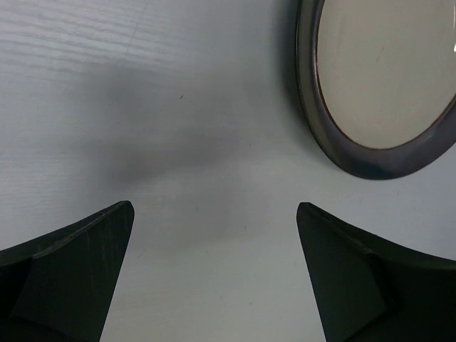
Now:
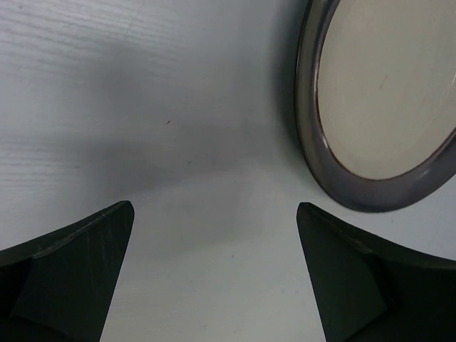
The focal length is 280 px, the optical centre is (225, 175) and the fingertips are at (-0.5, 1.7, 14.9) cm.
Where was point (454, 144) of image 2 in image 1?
[455, 111]
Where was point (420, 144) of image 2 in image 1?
[421, 113]
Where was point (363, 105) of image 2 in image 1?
[361, 79]
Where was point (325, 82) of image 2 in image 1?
[324, 58]
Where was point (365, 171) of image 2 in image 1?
[371, 142]
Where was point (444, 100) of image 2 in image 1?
[442, 69]
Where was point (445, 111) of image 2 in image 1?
[444, 80]
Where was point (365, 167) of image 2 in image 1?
[370, 138]
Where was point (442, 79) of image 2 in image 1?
[438, 49]
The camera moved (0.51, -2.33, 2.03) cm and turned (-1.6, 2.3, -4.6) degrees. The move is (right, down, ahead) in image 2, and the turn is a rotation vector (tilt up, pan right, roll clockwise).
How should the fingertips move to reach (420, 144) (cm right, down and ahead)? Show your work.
Same point in image 1: (421, 113)
Lens distortion: small
With the camera's turn undone = (421, 113) rotated by (1.6, -2.3, 4.6) degrees = (410, 122)
Disparity in y = 122 - 144 = -22 px
Pixels from centre = 122 - 175 = -53 px
Depth = (focal length · move down - pixels from centre · move ahead) / disparity = (280 · (-2.33) - (-53) · 2.03) / (-22) = (-652.4 - (-107.59)) / (-22) = -544.81 / (-22) = 24.8 cm
Right of the camera ≈ 17.6 cm
Down from the camera ≈ -2.8 cm
From the fingertips = (right, down, depth) - fingertips = (17.6, -2.8, 24.8) - (-0.5, 1.7, 14.9) = (18.1, -4.5, 9.9) cm
Between the fingers? no
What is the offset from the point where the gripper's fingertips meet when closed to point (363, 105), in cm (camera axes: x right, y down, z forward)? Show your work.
Same point in image 1: (361, 79)
Lens distortion: small
With the camera's turn undone = (361, 79) rotated by (1.6, -2.3, 4.6) degrees = (356, 83)
Disparity in y = 83 - 105 = -22 px
Pixels from centre = 83 - 175 = -92 px
Depth = (focal length · move down - pixels from centre · move ahead) / disparity = (280 · (-2.33) - (-92) · 2.03) / (-22) = (-652.4 - (-186.76)) / (-22) = -465.64 / (-22) = 21.2 cm
Right of the camera = (x - centre x) · depth / focal length = (363 - 225) · 21.2 / 280 = 10.4 cm
Down from the camera = (y - centre y) · depth / focal length = (105 - 175) · 21.2 / 280 = -5.3 cm
From the fingertips = (right, down, depth) - fingertips = (10.4, -5.3, 21.2) - (-0.5, 1.7, 14.9) = (10.9, -7.0, 6.3) cm
Between the fingers? no
